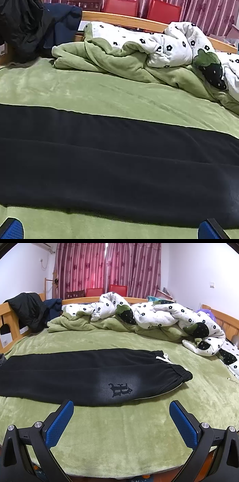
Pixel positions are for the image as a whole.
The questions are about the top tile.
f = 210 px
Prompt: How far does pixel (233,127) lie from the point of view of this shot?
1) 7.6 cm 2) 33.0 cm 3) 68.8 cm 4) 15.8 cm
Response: 3)

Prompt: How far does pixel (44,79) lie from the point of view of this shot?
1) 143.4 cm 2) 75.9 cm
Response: 2)

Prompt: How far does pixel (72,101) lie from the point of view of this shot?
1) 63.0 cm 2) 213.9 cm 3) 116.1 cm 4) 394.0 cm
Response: 1)

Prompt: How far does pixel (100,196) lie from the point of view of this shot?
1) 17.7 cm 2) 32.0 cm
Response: 2)

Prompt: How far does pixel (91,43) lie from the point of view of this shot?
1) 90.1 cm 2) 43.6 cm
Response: 1)

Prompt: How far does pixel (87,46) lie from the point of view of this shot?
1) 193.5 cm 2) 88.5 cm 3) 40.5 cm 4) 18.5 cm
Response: 2)

